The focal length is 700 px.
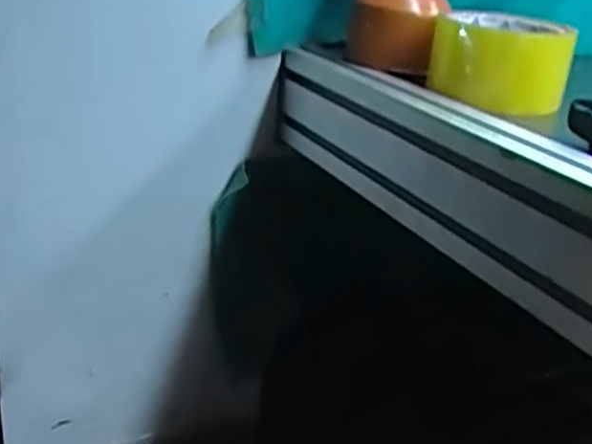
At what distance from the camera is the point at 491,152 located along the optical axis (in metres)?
0.394

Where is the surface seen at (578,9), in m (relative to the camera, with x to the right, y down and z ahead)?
(0.289, -0.218, 0.722)

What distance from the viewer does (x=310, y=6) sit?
1.980 feet

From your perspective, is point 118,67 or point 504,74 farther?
point 118,67

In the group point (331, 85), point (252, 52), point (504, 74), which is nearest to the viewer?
point (504, 74)

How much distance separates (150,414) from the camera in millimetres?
723

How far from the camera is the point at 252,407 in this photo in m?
0.751

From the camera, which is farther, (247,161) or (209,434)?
(209,434)

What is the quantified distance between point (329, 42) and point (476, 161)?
26.5 centimetres

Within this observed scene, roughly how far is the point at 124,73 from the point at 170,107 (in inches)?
4.22

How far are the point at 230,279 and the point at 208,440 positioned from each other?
0.588ft

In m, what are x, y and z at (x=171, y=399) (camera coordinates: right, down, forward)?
(-0.130, 0.185, 0.728)

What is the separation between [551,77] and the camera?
49.0cm

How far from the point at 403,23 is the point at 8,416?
485mm

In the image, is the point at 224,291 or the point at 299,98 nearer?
the point at 299,98

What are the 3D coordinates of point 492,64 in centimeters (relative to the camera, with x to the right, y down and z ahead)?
(13.1, -10.5, 47.0)

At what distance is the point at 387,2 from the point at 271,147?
16.2 centimetres

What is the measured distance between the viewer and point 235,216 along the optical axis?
65.1 cm

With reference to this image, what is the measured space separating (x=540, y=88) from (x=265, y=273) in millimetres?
331

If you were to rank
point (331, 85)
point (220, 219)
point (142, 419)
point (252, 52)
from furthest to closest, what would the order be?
point (142, 419) → point (220, 219) → point (252, 52) → point (331, 85)

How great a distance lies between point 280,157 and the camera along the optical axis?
2.078 feet

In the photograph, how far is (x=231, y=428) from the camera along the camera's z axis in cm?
74.9

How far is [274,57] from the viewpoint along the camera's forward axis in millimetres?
603
